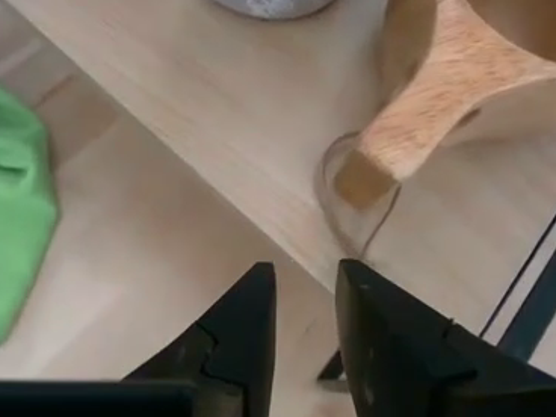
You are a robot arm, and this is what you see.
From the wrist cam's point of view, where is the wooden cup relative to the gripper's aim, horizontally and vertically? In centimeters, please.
Right: 11.3 centimetres, up: 6.1 centimetres.
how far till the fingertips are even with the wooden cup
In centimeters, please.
~14.2 centimetres.
